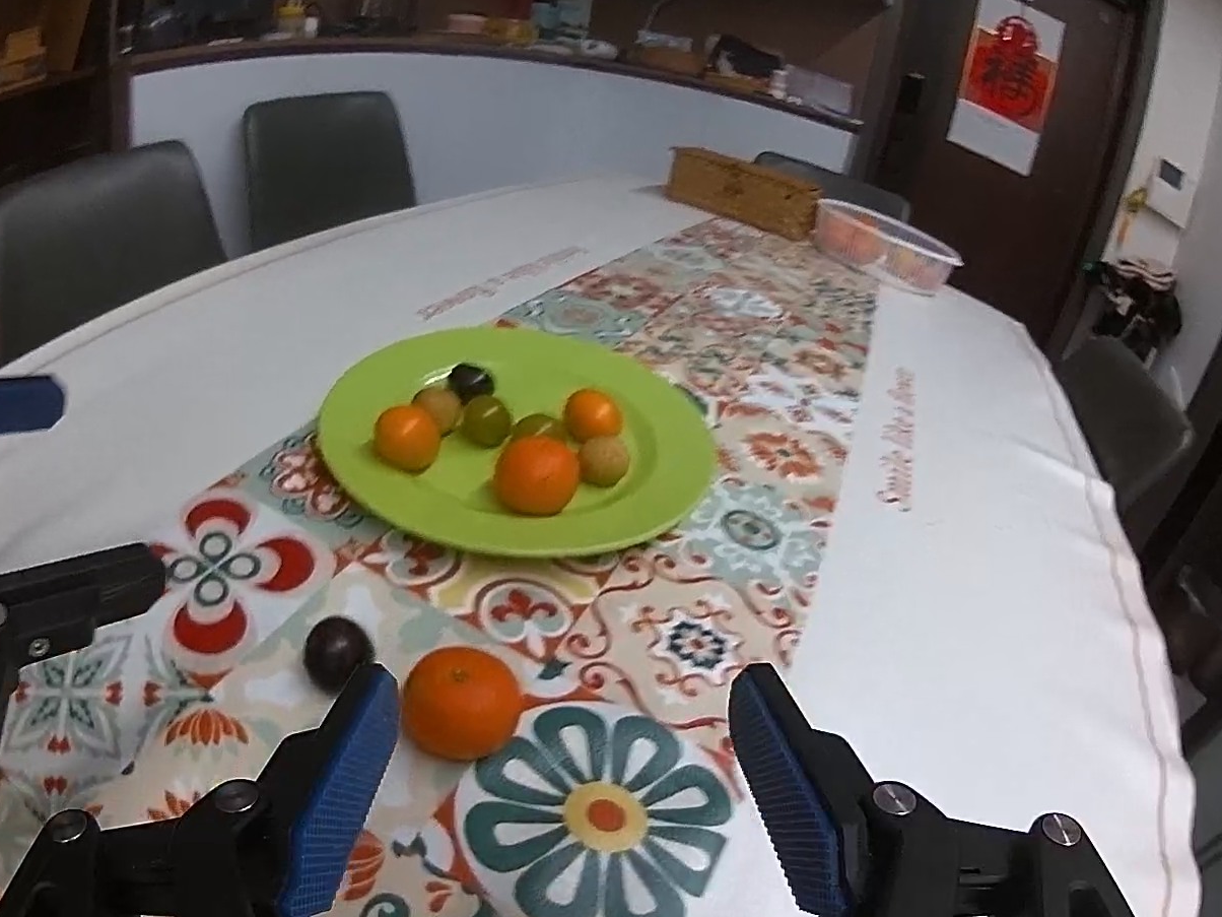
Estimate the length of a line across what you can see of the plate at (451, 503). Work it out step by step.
Actual size ~ 21.3 cm
Opposite edges: (320, 413), (712, 472)
Apparent size = sqrt((712 - 320)**2 + (472 - 413)**2) = 396 px
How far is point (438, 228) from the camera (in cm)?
66.9
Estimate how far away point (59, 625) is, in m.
0.096
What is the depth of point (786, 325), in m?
0.580
